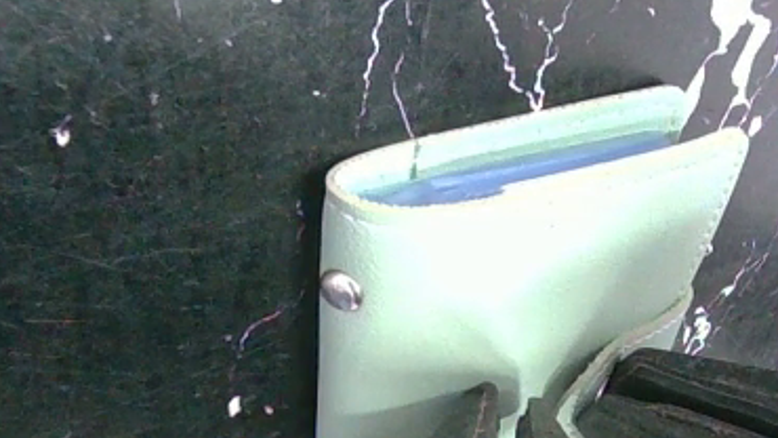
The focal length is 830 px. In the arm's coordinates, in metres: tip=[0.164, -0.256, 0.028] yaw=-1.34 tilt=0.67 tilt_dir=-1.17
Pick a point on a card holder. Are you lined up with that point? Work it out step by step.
Card holder: at (507, 285)
Going straight down, the gripper lands at: (455, 359)
Error right in the image ≈ 0.002 m
Error up in the image ≈ 0.029 m
Image right, in the arm's axes = (cos(yaw), sin(yaw)) = (cos(-1.34), sin(-1.34)) = (0.229, -0.973)
Image up, in the arm's axes = (-sin(yaw), cos(yaw)) = (0.973, 0.229)
Move = error right * image right + error up * image up = 0.002 * (0.229, -0.973) + 0.029 * (0.973, 0.229) = (0.029, 0.005) m
Target = tip + move = (0.164, -0.256) + (0.029, 0.005) = (0.193, -0.251) m
Length of the move = sqrt(0.029^2 + 0.005^2) = 0.029 m
Lined up (within 0.02 m)? 0.029 >= 0.02, so no
